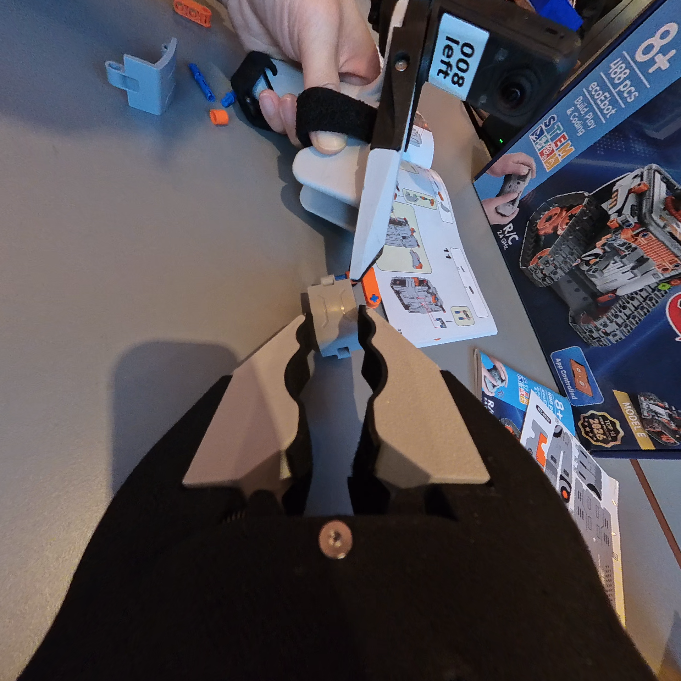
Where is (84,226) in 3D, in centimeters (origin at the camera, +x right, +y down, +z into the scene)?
(-11.2, -5.0, 12.4)

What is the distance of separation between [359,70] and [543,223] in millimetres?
223

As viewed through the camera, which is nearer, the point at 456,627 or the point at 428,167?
the point at 456,627

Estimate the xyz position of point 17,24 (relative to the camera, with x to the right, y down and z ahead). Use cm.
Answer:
(-15.8, -15.5, 14.0)

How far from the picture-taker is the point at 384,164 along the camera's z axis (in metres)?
0.14

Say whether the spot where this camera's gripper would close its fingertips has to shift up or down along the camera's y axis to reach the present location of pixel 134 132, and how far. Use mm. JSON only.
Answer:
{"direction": "up", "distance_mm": 97}

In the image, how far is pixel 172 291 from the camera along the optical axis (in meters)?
0.13

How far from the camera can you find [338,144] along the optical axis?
0.15 metres

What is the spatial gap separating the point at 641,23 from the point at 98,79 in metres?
0.38

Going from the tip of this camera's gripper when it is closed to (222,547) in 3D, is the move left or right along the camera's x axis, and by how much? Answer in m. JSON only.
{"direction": "left", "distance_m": 0.019}

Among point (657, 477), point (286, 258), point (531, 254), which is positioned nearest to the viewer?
point (286, 258)

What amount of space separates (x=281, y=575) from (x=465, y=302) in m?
0.24

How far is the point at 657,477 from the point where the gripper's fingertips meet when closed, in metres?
0.43

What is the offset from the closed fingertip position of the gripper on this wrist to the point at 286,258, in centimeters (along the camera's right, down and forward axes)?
(-3.1, -3.6, 1.9)

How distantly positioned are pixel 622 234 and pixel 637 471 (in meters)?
0.25

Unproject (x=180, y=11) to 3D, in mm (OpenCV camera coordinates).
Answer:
(-110, -225, 196)

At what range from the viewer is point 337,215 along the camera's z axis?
0.598 ft

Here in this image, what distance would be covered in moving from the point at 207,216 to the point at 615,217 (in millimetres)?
310

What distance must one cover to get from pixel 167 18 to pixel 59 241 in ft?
0.62

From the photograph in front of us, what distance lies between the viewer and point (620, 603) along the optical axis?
0.686 feet

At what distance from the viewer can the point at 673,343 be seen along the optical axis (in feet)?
0.69

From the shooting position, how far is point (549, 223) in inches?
10.90

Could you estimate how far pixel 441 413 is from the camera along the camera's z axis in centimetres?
8.0

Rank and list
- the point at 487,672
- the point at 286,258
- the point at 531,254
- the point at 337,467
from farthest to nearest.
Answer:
1. the point at 531,254
2. the point at 286,258
3. the point at 337,467
4. the point at 487,672

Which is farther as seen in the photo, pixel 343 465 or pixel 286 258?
pixel 286 258

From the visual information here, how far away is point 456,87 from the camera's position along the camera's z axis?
0.19m
